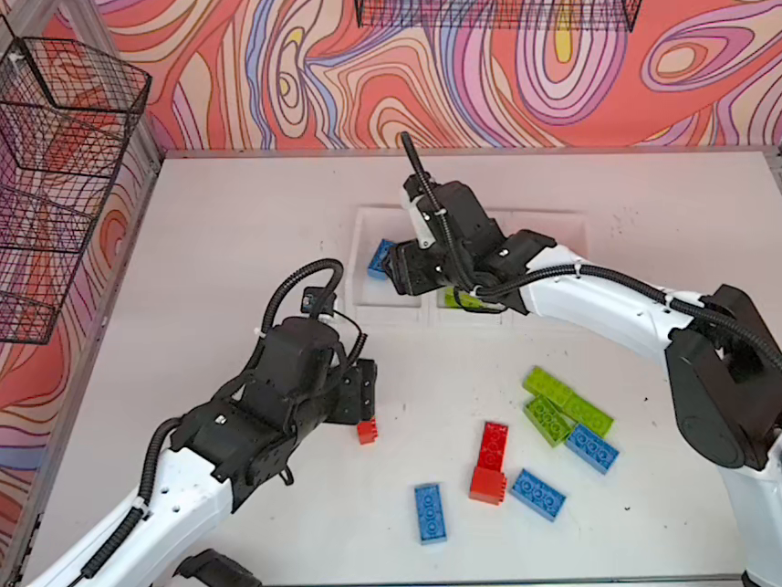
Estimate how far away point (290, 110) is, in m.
1.209
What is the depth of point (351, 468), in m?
0.875
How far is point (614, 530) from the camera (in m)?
0.825
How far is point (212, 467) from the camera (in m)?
0.534
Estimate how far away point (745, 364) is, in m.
0.572
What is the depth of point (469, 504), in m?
0.836
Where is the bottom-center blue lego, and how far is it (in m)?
(547, 500), 0.824 m
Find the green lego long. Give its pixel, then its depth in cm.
(576, 408), 92.0 cm
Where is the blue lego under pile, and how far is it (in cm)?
(588, 445), 87.1 cm
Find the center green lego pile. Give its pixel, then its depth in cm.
(553, 426), 88.8 cm
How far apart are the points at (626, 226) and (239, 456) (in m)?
0.772
